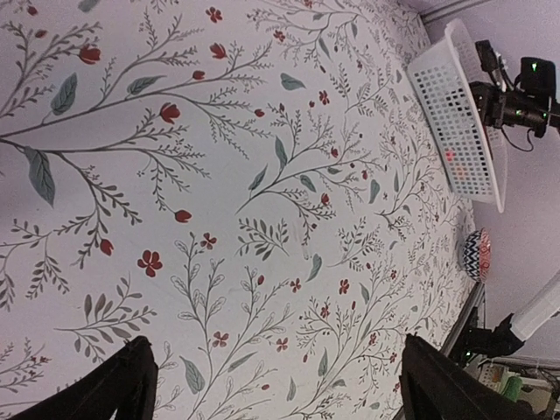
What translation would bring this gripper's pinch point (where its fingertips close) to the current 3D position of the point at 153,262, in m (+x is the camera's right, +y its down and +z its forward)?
(-0.082, -0.014, 0.090)

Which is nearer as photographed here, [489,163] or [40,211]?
[40,211]

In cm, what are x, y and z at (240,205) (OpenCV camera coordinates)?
(-2.9, 0.0, 22.9)

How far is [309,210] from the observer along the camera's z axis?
27.5 centimetres

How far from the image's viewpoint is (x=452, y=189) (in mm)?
534

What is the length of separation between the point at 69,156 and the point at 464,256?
0.637 meters

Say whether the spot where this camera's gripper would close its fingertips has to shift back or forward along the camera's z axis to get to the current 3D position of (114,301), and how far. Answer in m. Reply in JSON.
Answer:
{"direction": "forward", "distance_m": 0.070}

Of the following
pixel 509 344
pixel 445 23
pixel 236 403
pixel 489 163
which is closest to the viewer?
pixel 236 403

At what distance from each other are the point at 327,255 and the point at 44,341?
0.249m

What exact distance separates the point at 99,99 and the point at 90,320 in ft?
0.469

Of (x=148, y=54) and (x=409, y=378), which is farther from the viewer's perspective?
(x=148, y=54)

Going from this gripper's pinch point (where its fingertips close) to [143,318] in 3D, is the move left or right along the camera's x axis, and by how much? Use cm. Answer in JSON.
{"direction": "left", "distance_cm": 8.9}

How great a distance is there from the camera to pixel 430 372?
7.1 centimetres

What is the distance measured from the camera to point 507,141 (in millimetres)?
559

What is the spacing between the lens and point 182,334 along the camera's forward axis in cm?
19.0

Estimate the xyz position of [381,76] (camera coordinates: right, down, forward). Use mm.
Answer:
(153, -189, 391)

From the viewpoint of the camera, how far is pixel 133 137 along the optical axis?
180 mm

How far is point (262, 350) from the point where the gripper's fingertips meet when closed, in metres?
0.153

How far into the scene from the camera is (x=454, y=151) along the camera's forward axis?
1.547ft

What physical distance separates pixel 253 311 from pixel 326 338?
0.324 feet

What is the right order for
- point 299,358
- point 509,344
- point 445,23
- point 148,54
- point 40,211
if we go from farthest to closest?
point 445,23, point 509,344, point 299,358, point 148,54, point 40,211

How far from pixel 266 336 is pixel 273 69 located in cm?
23.9

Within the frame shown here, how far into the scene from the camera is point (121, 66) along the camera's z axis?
6.87 inches

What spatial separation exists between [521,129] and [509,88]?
23.9 cm

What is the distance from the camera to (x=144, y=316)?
0.175 m

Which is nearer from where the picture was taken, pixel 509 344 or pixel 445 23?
pixel 509 344

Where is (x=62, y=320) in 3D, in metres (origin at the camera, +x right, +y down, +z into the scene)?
(-0.131, 0.070, 0.141)
